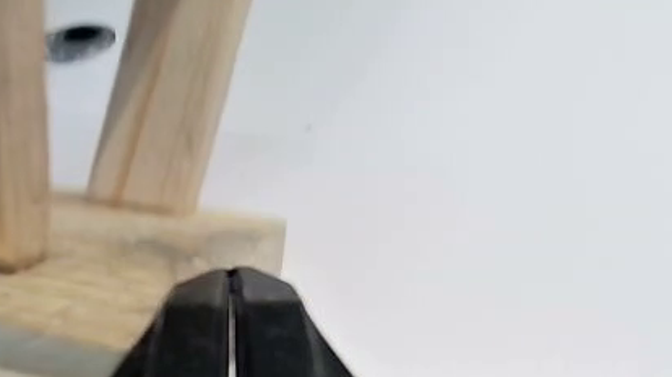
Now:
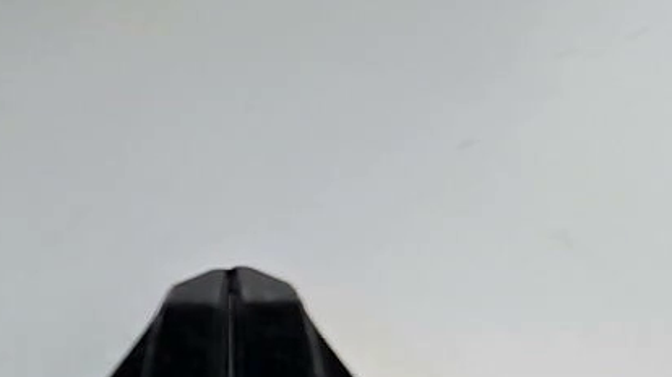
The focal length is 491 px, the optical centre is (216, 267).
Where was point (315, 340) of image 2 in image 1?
on the gripper
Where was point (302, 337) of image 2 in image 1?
on the gripper
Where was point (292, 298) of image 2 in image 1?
on the gripper
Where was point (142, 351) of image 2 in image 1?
on the gripper
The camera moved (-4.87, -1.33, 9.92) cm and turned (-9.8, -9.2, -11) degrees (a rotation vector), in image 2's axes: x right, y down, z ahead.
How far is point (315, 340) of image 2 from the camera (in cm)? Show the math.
Same point in image 1: it moves with the camera, so can't triangulate
Depth ≈ 7.2 cm
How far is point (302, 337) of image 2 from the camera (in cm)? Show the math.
Same point in image 1: it moves with the camera, so can't triangulate
Depth ≈ 7.1 cm
